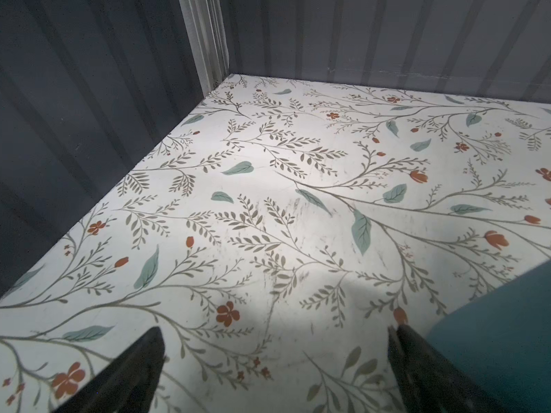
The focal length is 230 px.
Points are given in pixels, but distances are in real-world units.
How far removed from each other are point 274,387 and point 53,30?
12.86 inches

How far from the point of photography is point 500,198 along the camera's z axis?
7.77 inches

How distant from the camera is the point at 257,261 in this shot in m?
0.17

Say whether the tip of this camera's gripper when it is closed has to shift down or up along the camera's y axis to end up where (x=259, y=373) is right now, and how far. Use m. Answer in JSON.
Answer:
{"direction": "down", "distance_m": 0.035}

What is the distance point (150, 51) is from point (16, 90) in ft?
0.54

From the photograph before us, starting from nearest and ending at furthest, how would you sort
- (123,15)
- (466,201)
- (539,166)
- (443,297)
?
(443,297)
(466,201)
(539,166)
(123,15)

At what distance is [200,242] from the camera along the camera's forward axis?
18.3 cm

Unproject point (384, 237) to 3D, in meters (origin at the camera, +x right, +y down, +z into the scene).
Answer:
(0.085, 0.023, 0.178)

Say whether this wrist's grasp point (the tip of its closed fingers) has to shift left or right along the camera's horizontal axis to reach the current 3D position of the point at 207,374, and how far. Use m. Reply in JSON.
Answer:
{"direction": "left", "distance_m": 0.038}

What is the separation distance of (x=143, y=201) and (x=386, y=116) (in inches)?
11.46

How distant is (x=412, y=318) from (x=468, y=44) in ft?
1.21

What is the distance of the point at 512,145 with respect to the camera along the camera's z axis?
0.24m

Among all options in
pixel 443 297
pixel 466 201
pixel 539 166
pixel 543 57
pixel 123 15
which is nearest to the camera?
pixel 443 297

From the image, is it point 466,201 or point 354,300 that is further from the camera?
point 466,201

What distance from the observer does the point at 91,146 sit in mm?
263

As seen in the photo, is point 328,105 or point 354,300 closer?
point 354,300

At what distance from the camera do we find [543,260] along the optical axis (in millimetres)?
161

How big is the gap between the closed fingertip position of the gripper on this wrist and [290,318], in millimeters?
54

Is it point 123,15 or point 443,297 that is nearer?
point 443,297

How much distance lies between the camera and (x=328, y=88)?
34.5cm

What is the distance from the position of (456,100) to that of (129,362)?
1.350 feet

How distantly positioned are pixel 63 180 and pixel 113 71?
0.13m

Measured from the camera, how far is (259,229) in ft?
0.62

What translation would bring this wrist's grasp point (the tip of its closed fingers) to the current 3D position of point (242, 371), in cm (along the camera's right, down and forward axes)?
(-1.9, 3.5, 3.5)

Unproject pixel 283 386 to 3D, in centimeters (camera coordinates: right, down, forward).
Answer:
(0.5, 9.0, 12.4)

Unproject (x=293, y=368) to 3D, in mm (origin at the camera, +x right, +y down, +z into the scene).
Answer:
(10, 84, 129)

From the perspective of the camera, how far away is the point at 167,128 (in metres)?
0.37
